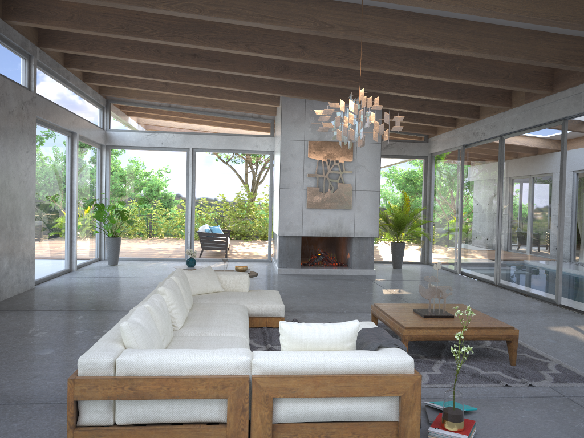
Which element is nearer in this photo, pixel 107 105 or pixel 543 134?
pixel 543 134

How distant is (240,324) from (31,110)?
533 centimetres

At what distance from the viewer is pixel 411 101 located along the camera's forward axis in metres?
9.66

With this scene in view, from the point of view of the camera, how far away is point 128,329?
3006 millimetres

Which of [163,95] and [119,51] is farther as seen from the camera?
[163,95]

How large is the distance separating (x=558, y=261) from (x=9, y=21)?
332 inches

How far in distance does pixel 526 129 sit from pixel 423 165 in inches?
164

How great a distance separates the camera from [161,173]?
11961 mm

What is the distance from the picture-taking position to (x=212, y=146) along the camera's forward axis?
1199cm

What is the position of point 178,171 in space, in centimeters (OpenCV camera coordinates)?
(-269, -113, 1200)

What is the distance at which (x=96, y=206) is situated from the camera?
38.0 feet

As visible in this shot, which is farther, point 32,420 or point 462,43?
point 462,43

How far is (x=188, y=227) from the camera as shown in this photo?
1199 centimetres

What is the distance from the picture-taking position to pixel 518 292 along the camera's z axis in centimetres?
844

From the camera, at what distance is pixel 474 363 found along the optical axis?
451 cm

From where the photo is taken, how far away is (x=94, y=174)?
11405 millimetres

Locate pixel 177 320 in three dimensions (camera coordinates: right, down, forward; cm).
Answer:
(-97, 86, 427)

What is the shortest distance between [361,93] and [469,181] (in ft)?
22.0

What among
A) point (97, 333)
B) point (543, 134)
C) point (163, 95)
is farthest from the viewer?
point (163, 95)

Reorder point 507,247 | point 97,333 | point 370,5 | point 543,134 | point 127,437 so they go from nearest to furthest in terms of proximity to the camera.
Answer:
point 127,437 < point 97,333 < point 370,5 < point 543,134 < point 507,247

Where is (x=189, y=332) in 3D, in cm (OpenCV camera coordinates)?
(-86, 95, 421)

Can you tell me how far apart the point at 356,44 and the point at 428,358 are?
4543 millimetres

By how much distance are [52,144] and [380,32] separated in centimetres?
602
